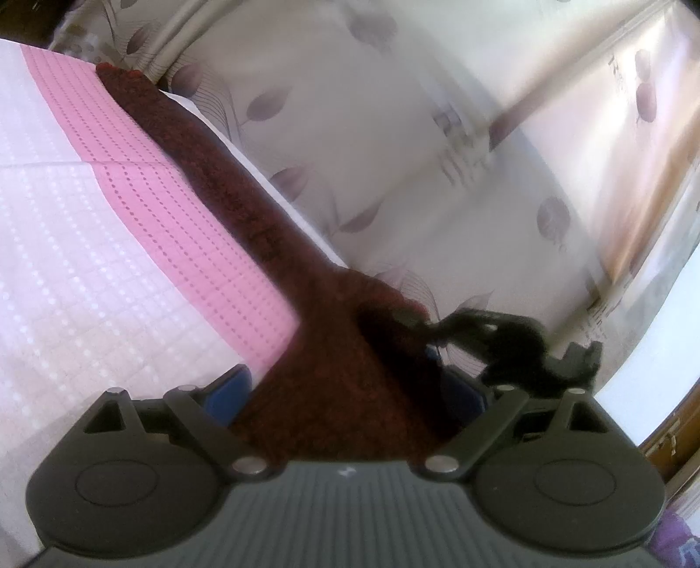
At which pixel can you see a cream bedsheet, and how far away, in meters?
[393,131], 0.501 meters

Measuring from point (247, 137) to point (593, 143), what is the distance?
2.196ft

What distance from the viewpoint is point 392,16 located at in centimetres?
44.0

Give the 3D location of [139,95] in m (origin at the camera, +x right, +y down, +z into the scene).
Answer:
(-0.260, -0.244, 0.292)

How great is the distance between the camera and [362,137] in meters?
0.509

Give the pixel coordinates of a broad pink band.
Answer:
[183, 209]

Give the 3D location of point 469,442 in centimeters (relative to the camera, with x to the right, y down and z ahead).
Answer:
(2.9, 3.6, 6.8)

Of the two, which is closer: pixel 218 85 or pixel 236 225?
pixel 236 225

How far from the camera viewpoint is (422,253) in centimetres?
55.2

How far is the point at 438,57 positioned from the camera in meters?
0.459

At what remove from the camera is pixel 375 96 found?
19.24 inches

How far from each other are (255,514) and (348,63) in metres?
0.613

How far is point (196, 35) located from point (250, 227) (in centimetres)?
45.8

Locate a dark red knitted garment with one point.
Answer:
[227, 183]

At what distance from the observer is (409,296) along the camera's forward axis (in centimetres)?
57.5

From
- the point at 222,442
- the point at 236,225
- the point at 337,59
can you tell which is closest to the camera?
the point at 222,442

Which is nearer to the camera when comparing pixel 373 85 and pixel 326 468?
pixel 326 468

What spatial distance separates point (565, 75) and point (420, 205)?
15.81 inches

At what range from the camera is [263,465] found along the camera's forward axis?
6.0cm

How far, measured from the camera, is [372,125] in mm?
502
